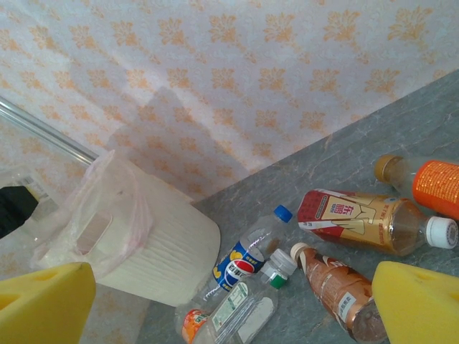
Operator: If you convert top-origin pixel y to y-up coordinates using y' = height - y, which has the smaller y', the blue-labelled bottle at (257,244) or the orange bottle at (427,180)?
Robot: The blue-labelled bottle.
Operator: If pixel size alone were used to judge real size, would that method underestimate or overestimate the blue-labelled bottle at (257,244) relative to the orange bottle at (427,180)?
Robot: Underestimate.
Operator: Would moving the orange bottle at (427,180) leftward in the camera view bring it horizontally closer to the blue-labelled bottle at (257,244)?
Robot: Yes.
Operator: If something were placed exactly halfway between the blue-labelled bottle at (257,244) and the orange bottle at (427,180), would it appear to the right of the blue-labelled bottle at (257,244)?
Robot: Yes.
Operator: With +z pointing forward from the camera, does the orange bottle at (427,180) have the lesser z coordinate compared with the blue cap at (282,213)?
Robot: Yes.
